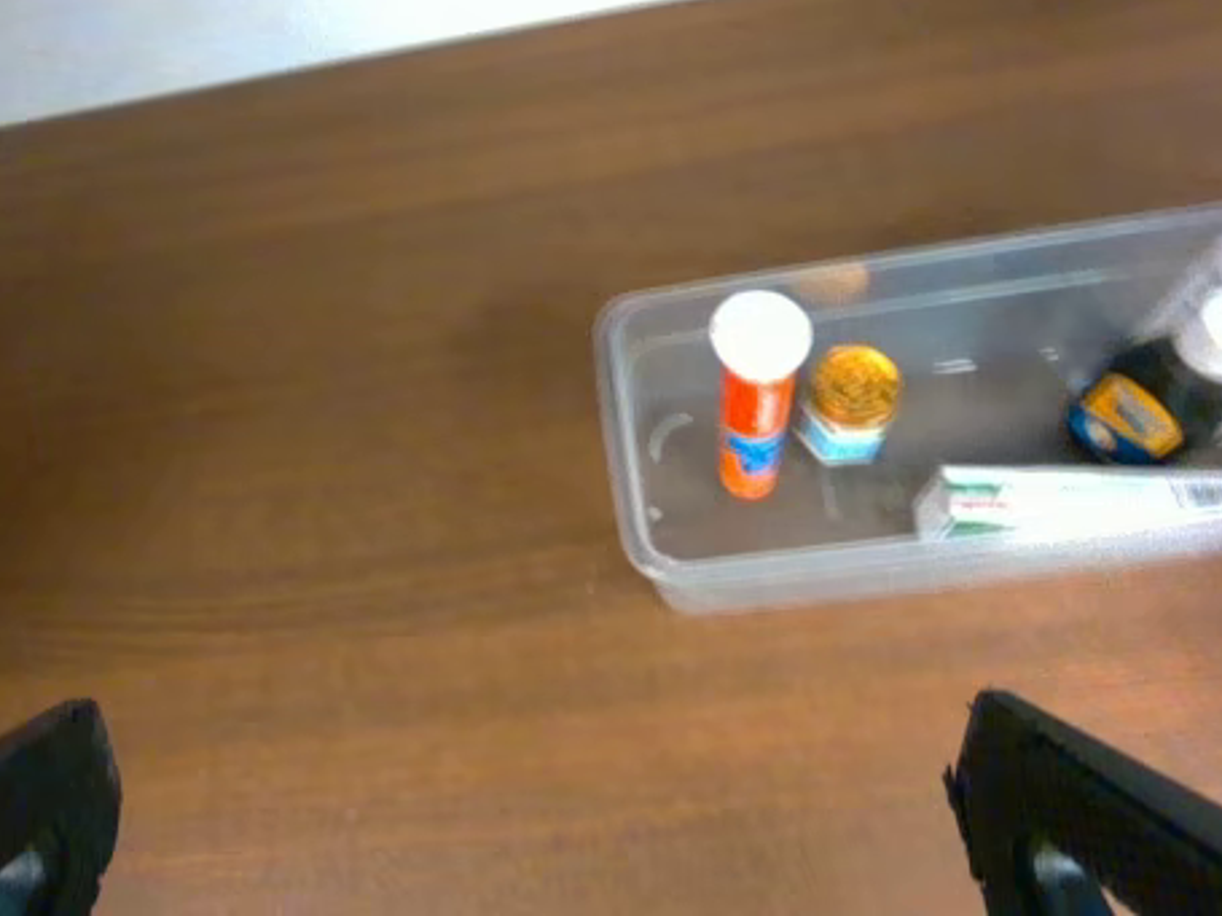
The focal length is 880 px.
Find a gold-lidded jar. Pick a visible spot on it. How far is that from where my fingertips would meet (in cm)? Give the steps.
Where the fingertips would meet: at (536, 743), depth ≈ 9.5 cm
Gold-lidded jar: at (850, 396), depth ≈ 40.4 cm
Ahead = object depth - fingertip depth = 40.4 - 9.5 = 30.9 cm
Right of the fingertips ≈ 14.2 cm
Down from the fingertips ≈ -5.2 cm
Distance = √(ahead² + right² + down²) = √(30.9² + 14.2² + (-5.2)²) = 34.4 cm
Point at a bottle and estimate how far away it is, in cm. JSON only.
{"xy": [1148, 415], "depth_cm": 37.3}
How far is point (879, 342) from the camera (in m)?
0.427
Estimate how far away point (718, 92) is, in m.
0.568
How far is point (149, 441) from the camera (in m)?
0.515
